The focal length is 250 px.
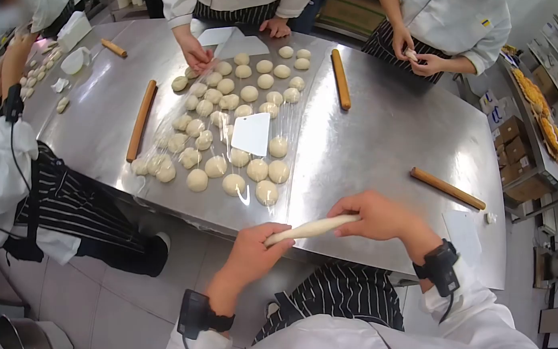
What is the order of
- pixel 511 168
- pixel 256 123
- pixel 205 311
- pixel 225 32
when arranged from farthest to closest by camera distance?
1. pixel 511 168
2. pixel 225 32
3. pixel 256 123
4. pixel 205 311

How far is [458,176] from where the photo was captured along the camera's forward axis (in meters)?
0.67

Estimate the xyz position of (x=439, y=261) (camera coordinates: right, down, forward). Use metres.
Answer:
(0.207, 0.108, 0.254)

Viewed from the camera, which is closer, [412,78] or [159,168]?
[159,168]

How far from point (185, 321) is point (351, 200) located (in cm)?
30.2

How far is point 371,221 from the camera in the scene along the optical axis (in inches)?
13.40

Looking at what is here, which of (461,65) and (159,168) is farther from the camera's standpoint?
(461,65)

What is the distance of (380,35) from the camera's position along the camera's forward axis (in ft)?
2.79

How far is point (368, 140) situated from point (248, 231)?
1.502 feet

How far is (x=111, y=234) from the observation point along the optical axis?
666 mm

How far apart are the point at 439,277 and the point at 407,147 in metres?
0.52

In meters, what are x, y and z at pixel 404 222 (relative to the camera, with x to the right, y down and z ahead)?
(0.180, 0.066, 0.319)

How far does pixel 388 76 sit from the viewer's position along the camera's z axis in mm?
809

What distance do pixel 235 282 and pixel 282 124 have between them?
0.42 m

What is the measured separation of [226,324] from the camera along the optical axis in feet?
1.07

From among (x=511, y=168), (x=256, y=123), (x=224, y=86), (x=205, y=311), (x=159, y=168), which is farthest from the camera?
(x=511, y=168)

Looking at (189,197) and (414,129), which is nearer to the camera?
(189,197)

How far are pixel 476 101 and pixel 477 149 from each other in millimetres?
1759

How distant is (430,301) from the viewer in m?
0.28

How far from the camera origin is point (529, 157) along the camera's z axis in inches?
42.92

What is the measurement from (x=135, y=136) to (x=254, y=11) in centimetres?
66.2

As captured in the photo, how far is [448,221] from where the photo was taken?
59.0cm

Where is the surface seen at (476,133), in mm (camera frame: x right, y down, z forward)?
(824, -199, 786)
